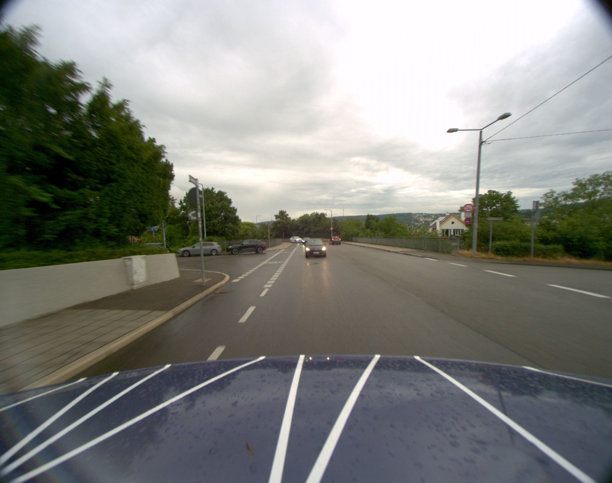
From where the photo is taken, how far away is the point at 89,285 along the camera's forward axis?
214 inches

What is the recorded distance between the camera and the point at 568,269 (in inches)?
482

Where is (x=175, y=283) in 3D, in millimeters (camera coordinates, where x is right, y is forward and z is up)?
(-5176, 8708, -1645)

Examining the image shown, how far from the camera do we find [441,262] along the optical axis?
13.9 meters

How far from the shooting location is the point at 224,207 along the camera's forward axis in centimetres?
2849

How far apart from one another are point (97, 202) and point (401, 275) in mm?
10728

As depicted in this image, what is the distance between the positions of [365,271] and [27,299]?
1059 centimetres

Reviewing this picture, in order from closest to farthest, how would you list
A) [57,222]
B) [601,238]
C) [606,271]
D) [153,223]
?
[57,222]
[153,223]
[606,271]
[601,238]

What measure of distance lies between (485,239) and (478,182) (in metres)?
4.40

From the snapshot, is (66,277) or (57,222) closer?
(66,277)

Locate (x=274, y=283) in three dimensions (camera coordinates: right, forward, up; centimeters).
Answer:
(-127, 880, -165)

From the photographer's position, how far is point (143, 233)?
8370mm

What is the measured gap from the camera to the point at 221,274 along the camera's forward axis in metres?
11.7

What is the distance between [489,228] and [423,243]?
4915 mm

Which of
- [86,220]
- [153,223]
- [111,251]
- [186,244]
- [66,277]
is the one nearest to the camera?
[66,277]

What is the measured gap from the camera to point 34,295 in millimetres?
4321

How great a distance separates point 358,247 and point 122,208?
28.1m

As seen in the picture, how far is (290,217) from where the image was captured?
76.1 meters

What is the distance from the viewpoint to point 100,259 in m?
6.16

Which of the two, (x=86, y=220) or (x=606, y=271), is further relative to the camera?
(x=606, y=271)

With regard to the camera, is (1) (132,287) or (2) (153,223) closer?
(1) (132,287)

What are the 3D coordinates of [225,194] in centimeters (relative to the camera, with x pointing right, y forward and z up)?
(-1134, 3126, 668)

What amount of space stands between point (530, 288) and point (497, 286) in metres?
0.78
